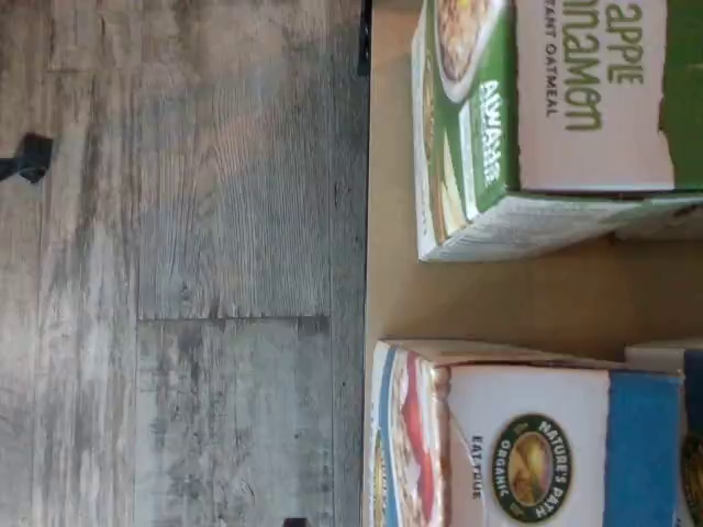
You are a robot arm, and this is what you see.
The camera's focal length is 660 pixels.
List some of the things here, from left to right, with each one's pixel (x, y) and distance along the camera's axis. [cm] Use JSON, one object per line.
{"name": "blue and white box", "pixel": [461, 434], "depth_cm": 17.3}
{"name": "green oatmeal box", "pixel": [539, 126], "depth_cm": 17.7}

